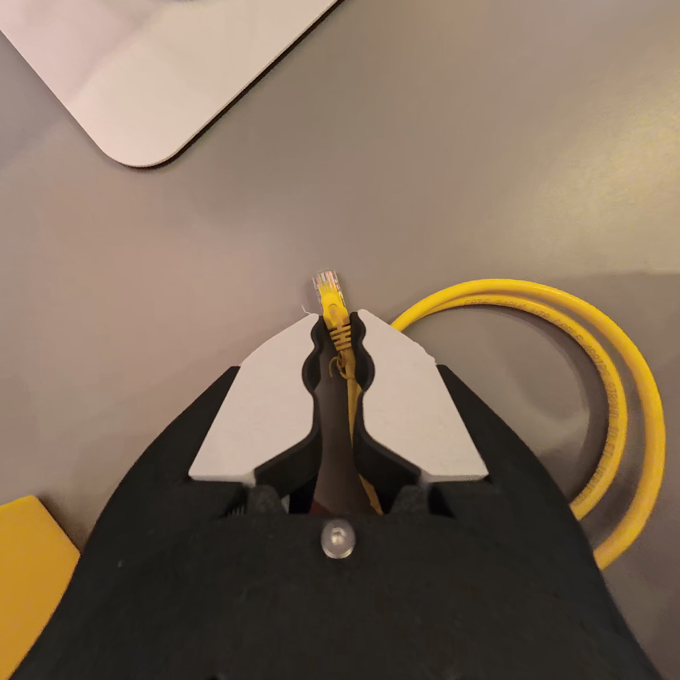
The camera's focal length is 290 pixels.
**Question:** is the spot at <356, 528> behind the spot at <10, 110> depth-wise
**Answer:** No.

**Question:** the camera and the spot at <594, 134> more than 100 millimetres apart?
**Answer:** Yes.

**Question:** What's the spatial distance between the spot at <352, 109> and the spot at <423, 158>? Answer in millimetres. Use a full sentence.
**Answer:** The real-world distance between the spot at <352, 109> and the spot at <423, 158> is approximately 43 millimetres.

